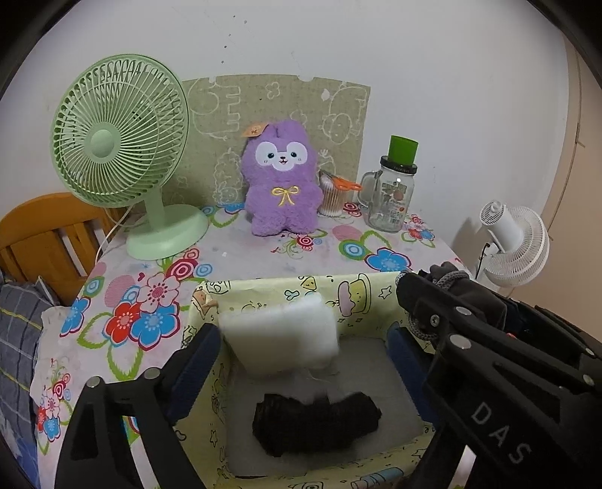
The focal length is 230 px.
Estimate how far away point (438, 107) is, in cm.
40.9
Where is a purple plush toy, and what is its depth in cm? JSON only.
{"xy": [282, 181], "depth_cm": 36.6}
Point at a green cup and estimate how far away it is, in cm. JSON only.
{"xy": [403, 150], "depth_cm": 34.8}
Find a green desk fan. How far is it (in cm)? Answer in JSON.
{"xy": [120, 151], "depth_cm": 18.5}
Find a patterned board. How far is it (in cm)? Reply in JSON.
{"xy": [339, 109], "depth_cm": 40.5}
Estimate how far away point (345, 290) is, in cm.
19.2
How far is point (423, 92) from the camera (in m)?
0.38
